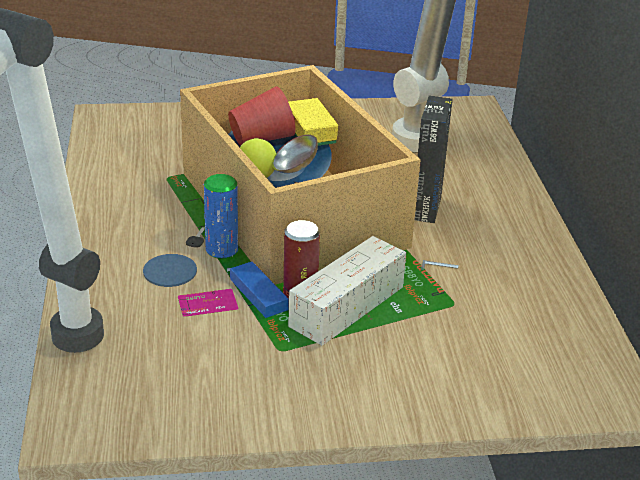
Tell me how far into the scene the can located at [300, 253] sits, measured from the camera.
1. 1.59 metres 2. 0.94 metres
1.
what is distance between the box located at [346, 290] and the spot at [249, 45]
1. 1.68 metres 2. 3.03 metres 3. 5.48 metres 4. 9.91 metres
2.
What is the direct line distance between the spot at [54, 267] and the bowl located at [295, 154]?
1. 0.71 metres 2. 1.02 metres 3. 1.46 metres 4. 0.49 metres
4.
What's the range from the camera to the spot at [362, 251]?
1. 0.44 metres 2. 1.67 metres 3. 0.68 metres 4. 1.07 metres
2.
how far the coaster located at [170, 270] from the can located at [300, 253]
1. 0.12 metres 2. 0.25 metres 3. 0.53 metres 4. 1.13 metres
2.
